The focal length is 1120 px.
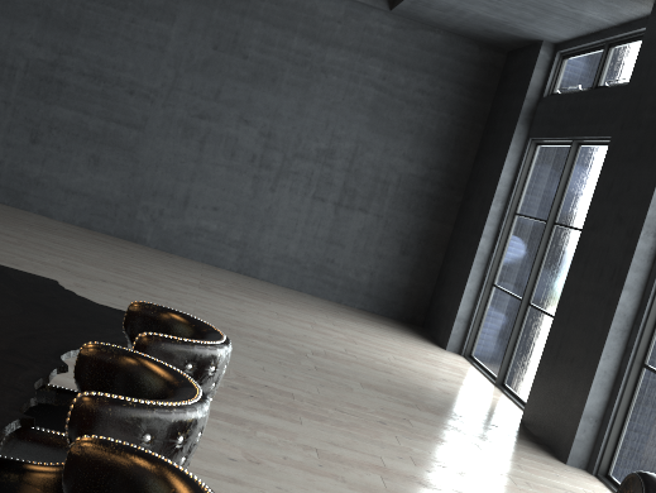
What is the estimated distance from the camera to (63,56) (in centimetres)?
1420

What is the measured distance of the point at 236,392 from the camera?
24.9ft

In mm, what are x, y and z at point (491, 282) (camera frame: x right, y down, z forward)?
(1910, 421, 13160)

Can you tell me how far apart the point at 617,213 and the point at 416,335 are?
5141mm

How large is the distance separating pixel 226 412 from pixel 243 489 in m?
1.48

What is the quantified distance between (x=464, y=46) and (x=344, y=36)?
158 centimetres

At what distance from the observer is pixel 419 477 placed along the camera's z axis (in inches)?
268

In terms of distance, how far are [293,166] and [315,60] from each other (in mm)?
1401

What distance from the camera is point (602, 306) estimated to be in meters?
8.83

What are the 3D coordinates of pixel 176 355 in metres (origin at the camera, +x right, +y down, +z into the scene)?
(-0.37, 0.27, 2.77)

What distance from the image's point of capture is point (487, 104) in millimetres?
14751

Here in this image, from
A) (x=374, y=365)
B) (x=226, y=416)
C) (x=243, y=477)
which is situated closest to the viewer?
(x=243, y=477)

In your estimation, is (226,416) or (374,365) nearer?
(226,416)

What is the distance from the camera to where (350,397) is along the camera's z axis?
8.64 m

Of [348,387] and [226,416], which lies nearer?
[226,416]

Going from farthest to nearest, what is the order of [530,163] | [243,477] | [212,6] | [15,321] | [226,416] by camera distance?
[212,6]
[530,163]
[226,416]
[243,477]
[15,321]

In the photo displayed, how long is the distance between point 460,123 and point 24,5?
5795 millimetres

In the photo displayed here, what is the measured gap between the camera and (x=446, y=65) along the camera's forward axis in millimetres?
14650

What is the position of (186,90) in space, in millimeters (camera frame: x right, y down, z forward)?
(-1822, -2009, 14379)

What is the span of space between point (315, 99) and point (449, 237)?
2.54 meters

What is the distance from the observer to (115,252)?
12995mm

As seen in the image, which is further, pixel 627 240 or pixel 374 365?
pixel 374 365

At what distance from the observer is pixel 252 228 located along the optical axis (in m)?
14.6
